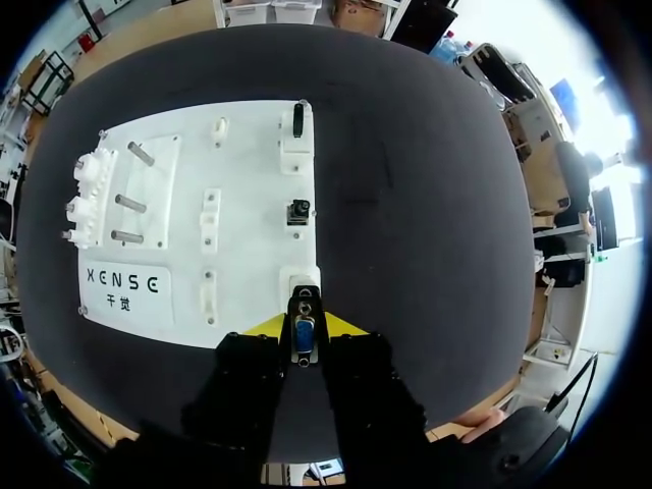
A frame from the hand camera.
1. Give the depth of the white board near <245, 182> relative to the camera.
Roughly 18.5 centimeters.
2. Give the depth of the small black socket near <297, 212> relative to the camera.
Roughly 16.4 centimeters.
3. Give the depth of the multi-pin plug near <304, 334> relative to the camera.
Roughly 10.0 centimeters.
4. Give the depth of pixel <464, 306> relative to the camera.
Roughly 21.9 centimeters.
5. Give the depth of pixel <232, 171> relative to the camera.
Roughly 18.4 centimeters.
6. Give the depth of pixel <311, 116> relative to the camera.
Roughly 18.1 centimeters.
